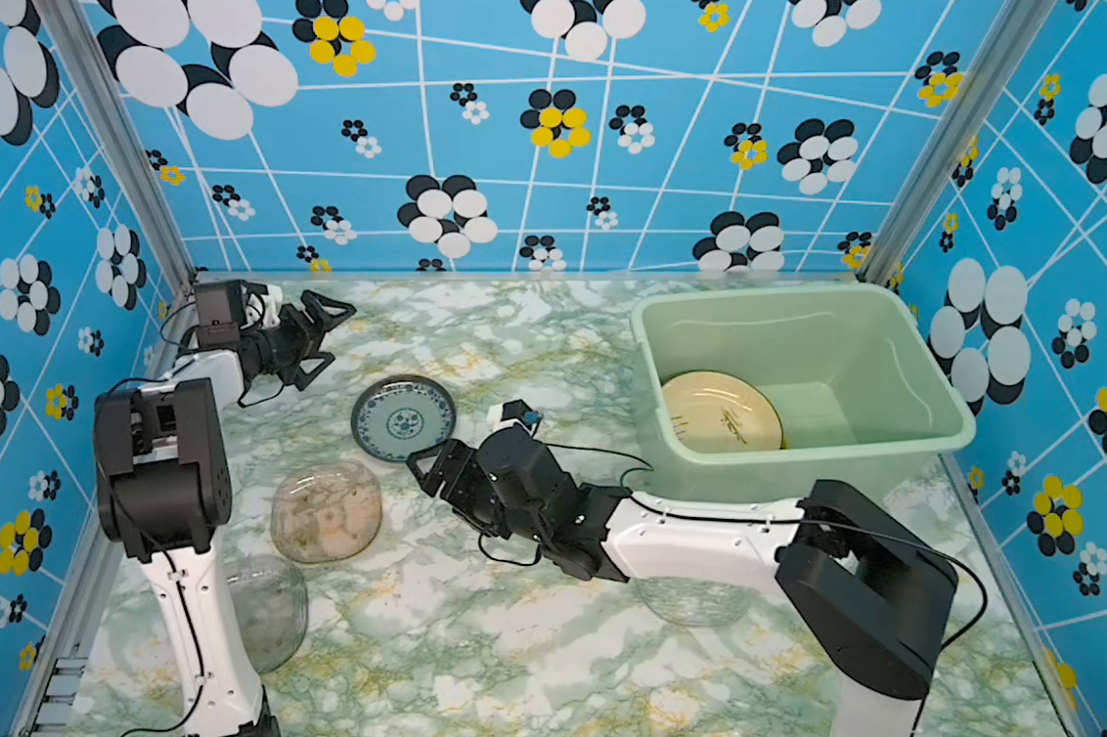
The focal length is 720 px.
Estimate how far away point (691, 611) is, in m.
0.874
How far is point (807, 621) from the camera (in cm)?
48.8
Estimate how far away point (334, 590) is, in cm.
89.3
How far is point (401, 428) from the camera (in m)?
1.036
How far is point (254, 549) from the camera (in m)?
0.927
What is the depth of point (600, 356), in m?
1.121
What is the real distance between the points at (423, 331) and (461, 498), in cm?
43.4
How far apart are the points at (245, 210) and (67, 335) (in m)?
0.342
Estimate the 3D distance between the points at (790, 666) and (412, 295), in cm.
75.7
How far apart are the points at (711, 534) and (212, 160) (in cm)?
90.1
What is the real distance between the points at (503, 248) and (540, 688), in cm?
69.5
